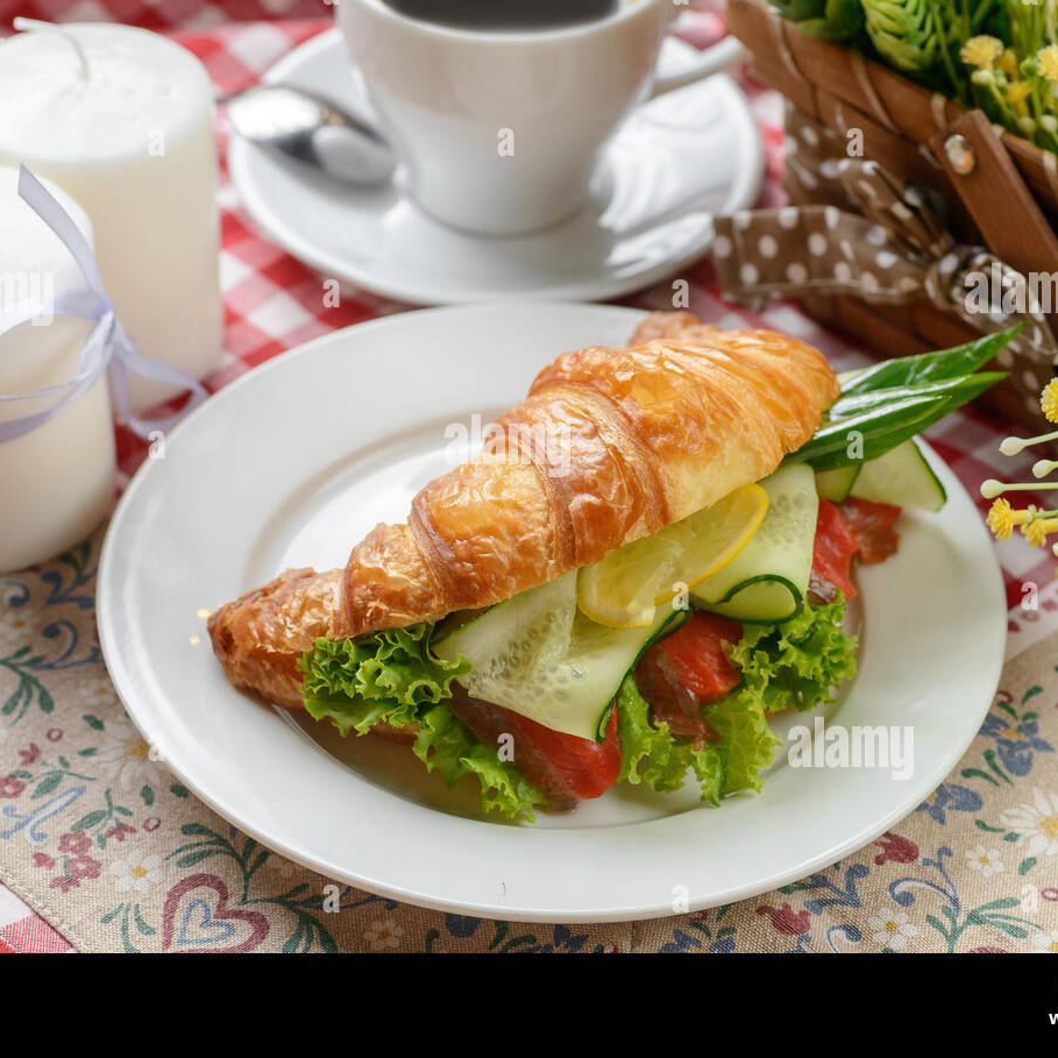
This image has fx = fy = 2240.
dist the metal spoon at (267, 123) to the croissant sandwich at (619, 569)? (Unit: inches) 9.6
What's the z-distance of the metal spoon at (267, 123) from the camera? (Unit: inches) 27.7
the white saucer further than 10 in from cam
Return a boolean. true
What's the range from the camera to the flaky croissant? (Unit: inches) 20.1
